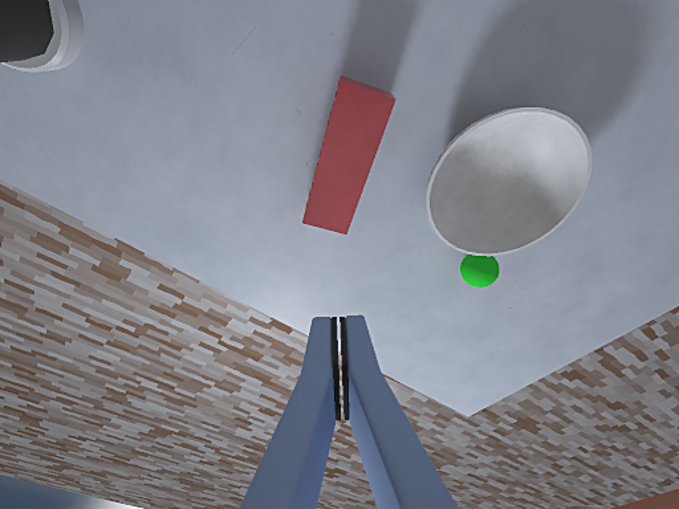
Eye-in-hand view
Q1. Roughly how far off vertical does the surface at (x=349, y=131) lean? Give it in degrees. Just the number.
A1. 90

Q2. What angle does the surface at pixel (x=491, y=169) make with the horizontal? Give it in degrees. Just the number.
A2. 0

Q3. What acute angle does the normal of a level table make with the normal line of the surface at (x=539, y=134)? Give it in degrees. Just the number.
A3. 44

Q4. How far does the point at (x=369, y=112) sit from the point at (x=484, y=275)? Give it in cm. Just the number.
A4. 20.3

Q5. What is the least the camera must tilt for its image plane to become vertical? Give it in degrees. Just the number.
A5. 55

